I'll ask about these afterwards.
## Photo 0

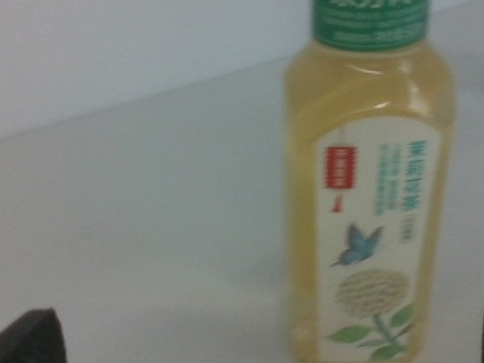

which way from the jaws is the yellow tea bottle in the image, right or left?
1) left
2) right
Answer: 2)
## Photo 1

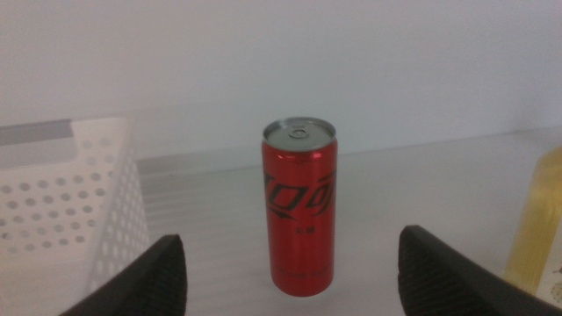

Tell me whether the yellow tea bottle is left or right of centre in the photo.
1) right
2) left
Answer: 1)
